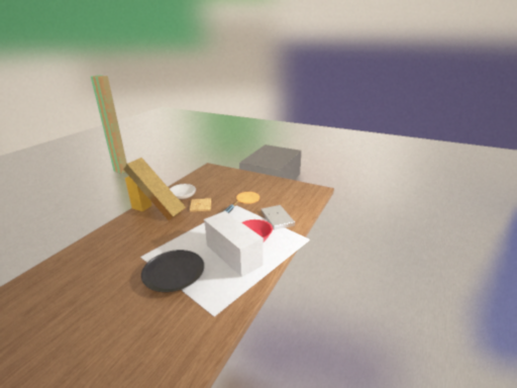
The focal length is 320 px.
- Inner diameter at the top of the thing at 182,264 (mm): 175 millimetres
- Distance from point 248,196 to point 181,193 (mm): 291 millimetres
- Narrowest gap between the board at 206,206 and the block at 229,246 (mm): 190 millimetres
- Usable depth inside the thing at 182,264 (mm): 12 millimetres
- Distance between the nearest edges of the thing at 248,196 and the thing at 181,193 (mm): 177 millimetres
